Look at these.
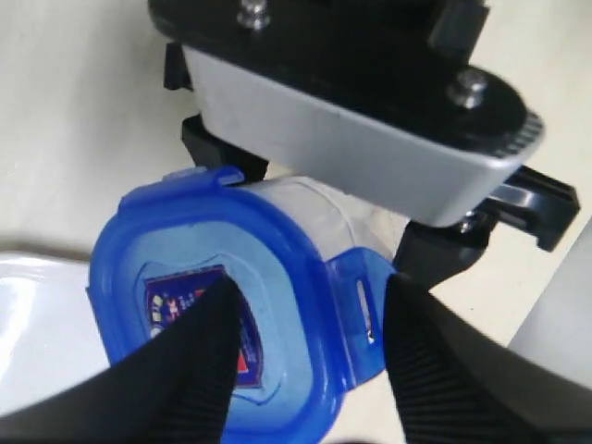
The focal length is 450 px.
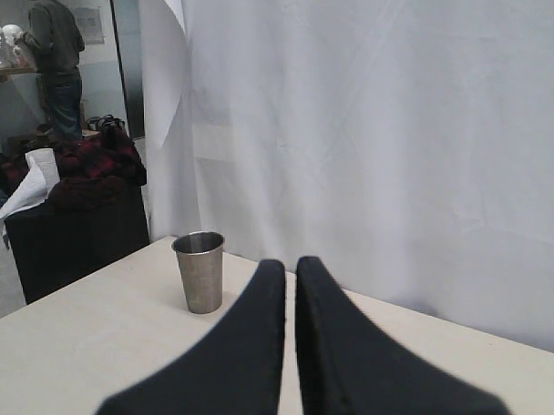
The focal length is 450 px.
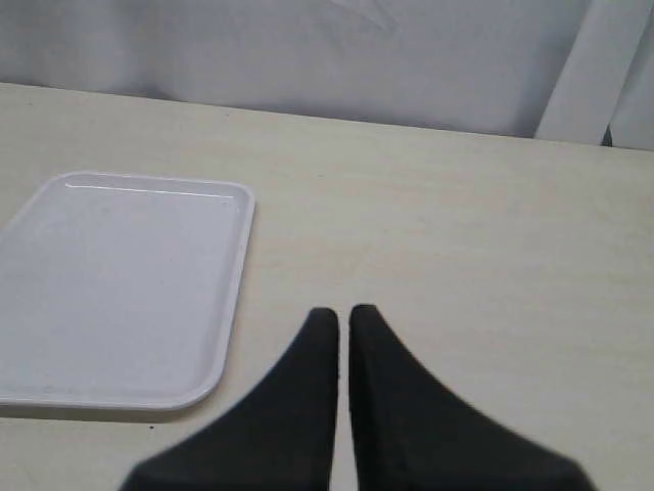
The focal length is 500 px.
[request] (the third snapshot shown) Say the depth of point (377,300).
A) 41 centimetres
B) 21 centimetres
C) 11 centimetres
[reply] A
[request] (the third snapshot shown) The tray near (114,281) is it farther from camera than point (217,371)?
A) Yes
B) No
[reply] A
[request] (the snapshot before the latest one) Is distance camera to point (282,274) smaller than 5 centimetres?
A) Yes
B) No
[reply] B
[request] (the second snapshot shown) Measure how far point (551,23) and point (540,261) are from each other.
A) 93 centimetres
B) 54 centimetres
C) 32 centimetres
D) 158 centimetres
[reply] C
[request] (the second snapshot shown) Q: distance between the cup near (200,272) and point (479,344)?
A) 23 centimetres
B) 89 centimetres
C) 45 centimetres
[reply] C
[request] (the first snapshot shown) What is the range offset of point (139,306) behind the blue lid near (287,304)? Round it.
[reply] 2 centimetres
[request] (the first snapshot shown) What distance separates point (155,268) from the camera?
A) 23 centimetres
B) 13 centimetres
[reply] B
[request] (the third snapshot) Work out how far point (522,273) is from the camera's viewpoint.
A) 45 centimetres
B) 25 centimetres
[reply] A
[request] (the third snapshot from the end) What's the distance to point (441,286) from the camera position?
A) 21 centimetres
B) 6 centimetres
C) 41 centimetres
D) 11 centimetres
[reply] C
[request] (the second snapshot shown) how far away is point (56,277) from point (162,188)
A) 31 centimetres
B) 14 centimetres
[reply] A
